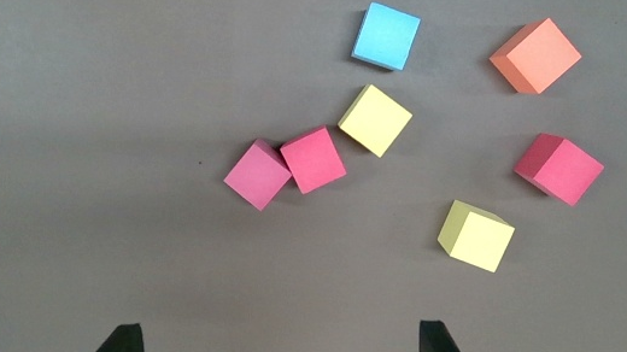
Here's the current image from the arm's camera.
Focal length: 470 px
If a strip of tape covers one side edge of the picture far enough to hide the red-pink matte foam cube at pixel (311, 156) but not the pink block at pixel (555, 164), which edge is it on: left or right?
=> left
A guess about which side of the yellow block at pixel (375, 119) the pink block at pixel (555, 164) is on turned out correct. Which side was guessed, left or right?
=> right
